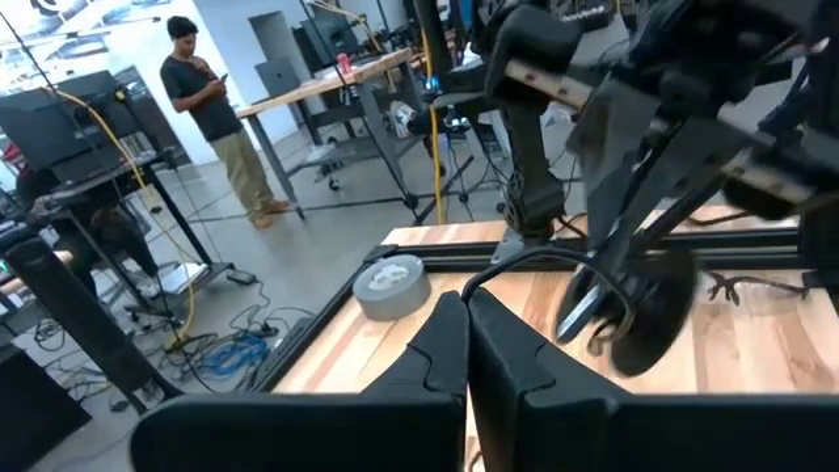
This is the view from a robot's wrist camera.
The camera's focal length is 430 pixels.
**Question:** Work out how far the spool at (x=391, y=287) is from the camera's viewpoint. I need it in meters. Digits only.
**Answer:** 0.744

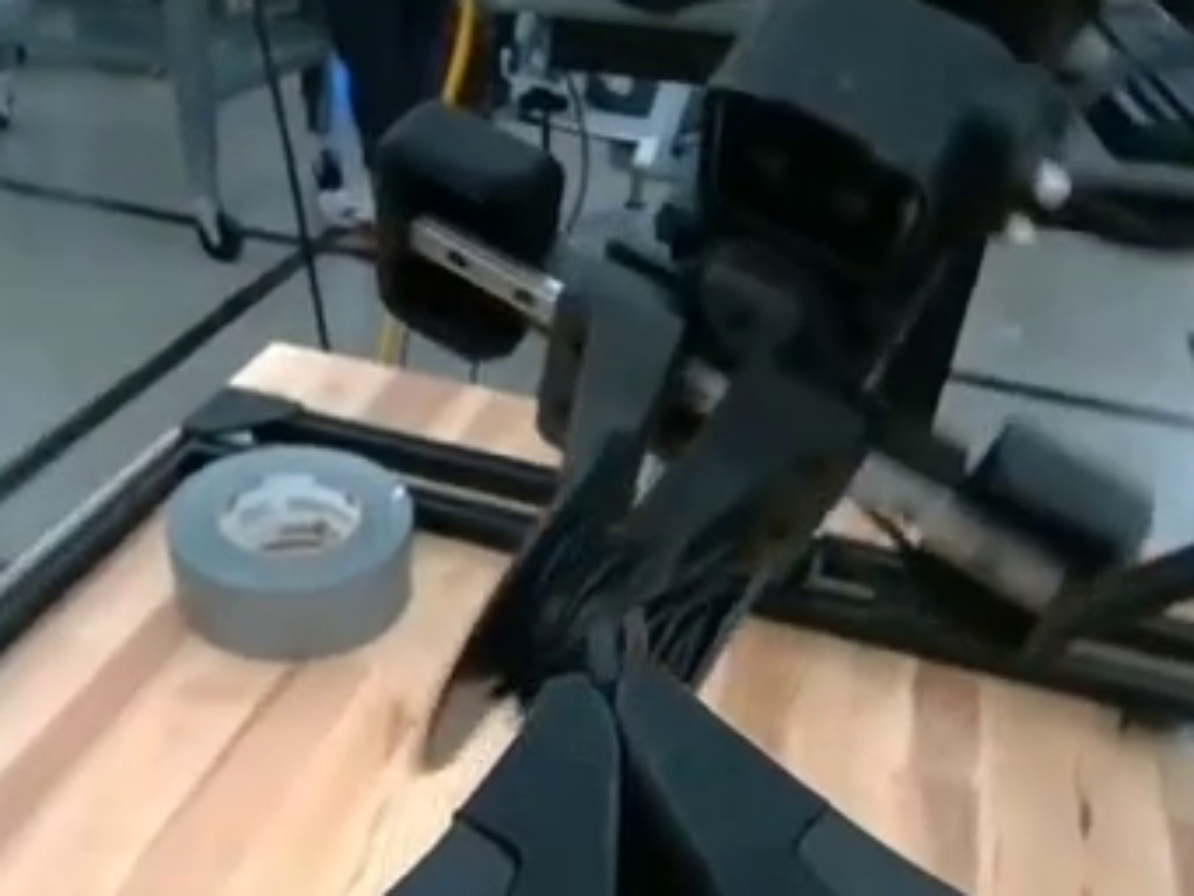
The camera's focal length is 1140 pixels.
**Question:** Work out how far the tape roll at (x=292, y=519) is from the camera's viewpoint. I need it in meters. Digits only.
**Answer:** 0.631

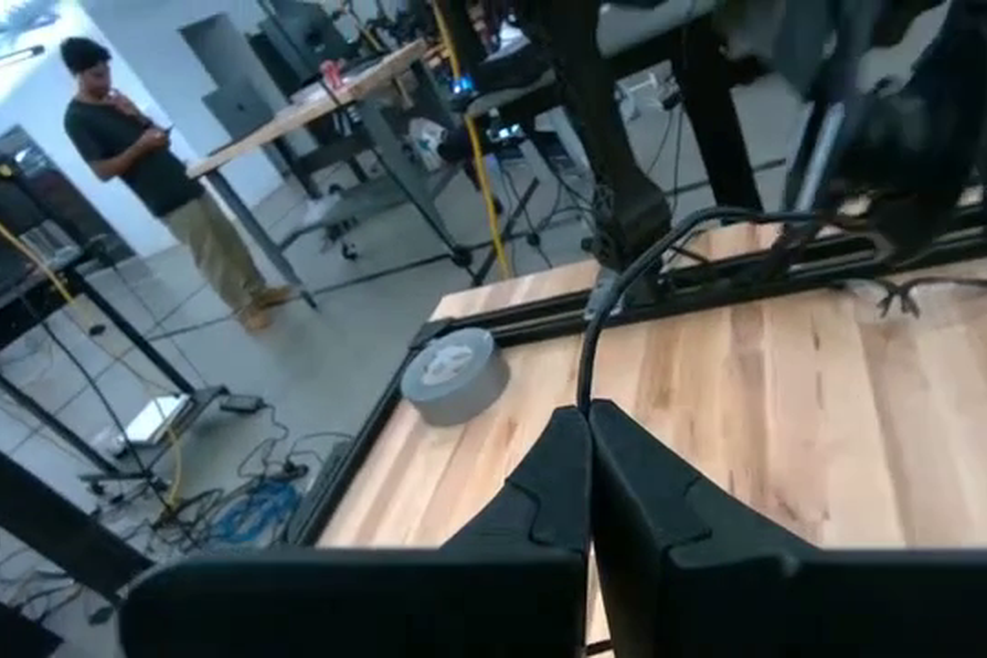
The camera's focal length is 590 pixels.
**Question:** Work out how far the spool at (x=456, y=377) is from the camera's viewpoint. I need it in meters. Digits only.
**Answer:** 0.737

